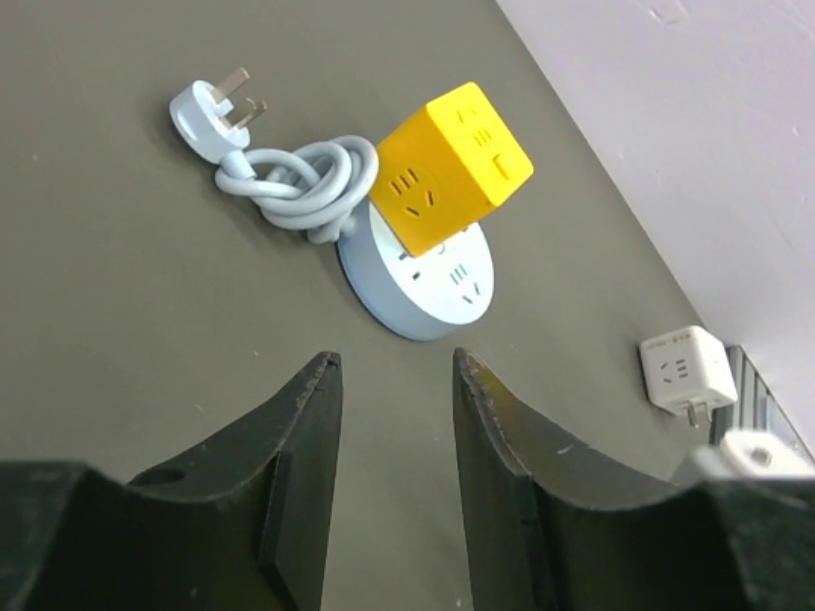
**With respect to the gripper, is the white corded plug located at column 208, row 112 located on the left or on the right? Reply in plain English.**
For alignment with the white corded plug located at column 208, row 112, the direction of travel is left.

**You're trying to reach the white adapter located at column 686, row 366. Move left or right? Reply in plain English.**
In the photo, the white adapter located at column 686, row 366 is found to the right of the gripper.

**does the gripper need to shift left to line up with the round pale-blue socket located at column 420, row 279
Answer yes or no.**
no

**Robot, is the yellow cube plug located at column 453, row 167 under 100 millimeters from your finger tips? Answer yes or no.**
no

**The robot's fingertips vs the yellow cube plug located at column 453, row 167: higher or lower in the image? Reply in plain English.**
In the image, the robot's fingertips appear lower than the yellow cube plug located at column 453, row 167.

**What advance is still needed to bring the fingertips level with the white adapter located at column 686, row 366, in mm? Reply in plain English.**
The axial distance from the jaws to the white adapter located at column 686, row 366 is 193 millimeters.

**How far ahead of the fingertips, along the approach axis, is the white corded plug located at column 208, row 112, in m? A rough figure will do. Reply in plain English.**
The along-axis distance from the fingertips to the white corded plug located at column 208, row 112 works out to 0.15 meters.

